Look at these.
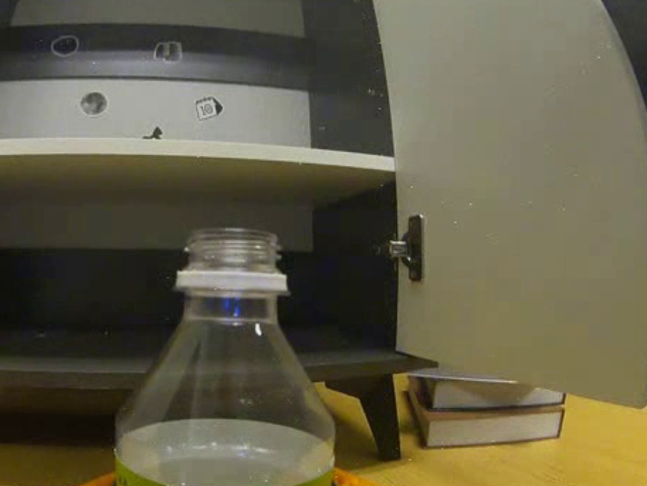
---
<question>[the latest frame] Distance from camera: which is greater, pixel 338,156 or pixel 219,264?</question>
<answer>pixel 338,156</answer>
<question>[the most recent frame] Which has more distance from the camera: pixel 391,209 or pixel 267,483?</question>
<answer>pixel 391,209</answer>
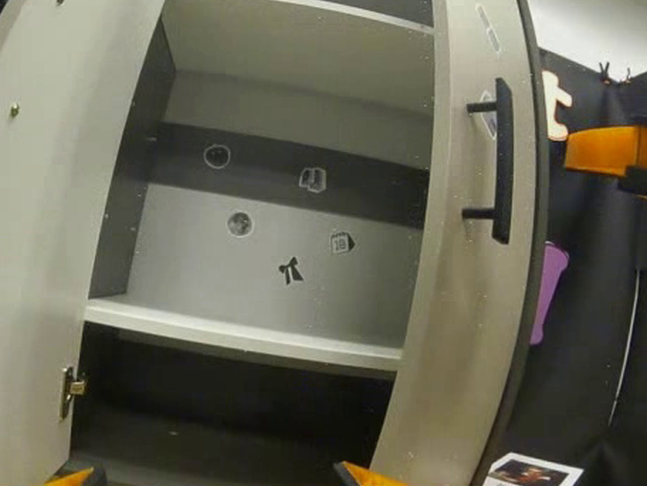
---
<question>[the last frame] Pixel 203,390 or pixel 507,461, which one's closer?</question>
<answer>pixel 203,390</answer>
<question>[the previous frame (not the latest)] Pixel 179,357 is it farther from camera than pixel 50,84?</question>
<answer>no</answer>
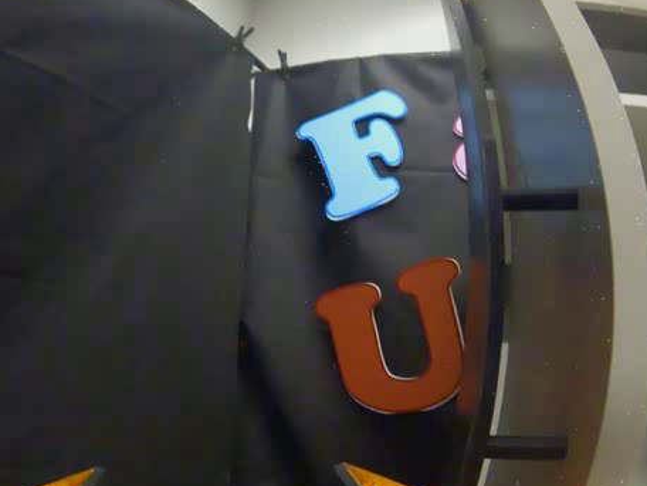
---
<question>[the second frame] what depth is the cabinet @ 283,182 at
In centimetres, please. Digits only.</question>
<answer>69.6</answer>
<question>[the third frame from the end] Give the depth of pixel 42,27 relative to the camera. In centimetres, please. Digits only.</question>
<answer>50.1</answer>
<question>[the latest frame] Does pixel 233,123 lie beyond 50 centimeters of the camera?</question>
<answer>yes</answer>
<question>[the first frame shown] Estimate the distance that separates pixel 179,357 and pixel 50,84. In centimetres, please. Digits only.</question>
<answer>59.9</answer>
